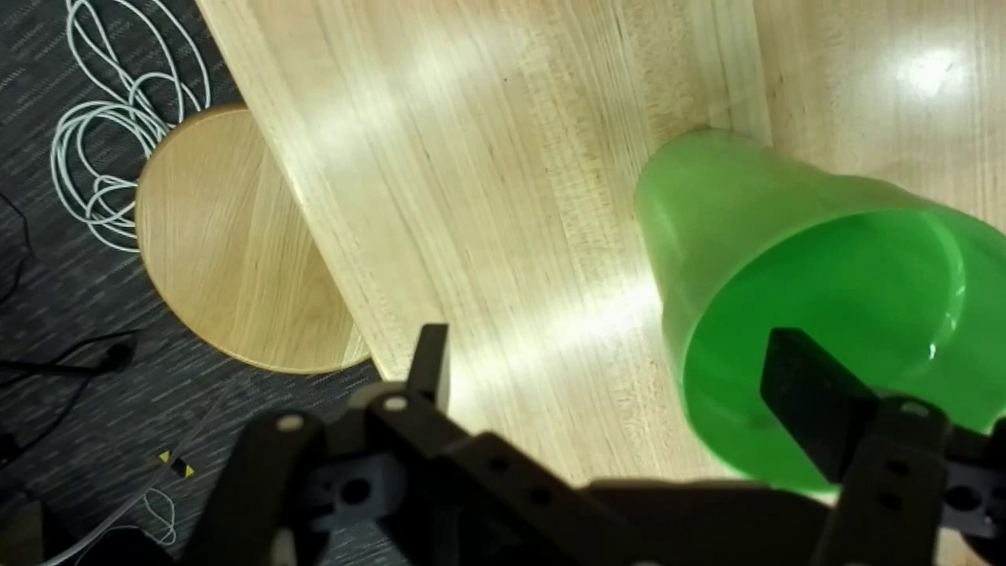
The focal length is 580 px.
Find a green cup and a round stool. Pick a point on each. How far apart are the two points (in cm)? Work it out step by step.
Green cup: at (906, 305), depth ≈ 17.8 cm
Round stool: at (232, 258), depth ≈ 66.9 cm
Offset in the image plane ≈ 44.0 cm
Depth offset = 66.9 - 17.8 = 49.1 cm
Straight-line distance = √(offset in the image plane² + depth offset²) = √(44.0² + 49.1²) = 65.9 cm
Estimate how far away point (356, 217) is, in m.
0.305
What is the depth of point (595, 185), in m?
0.290
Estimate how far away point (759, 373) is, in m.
0.199
